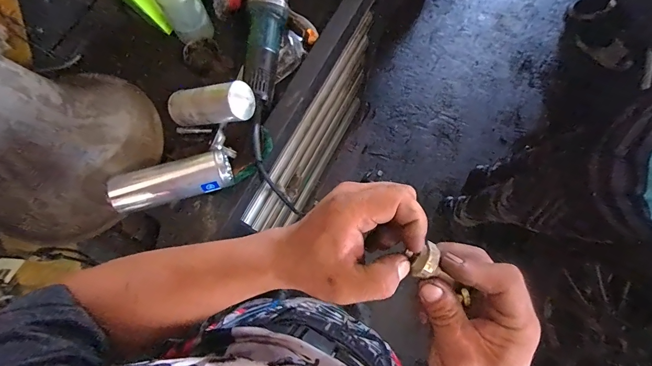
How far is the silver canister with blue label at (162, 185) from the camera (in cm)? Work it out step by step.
Edge pixels: (108, 199), (231, 167)
Physical size: about 19.7 cm
Size in the image = sqrt((231 - 108)^2 + (199 - 167)^2) = 127 px
Focal length: about 340 px
Distance = focal length * physical size / size in the image = 340 * 19.7 / 127 = 52.7 cm
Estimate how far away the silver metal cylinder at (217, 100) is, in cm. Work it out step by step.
Edge pixels: (167, 108), (255, 99)
Physical size: about 14.2 cm
Size in the image = sqrt((255 - 167)^2 + (108 - 99)^2) = 88 px
Distance = focal length * physical size / size in the image = 340 * 14.2 / 88 = 54.9 cm
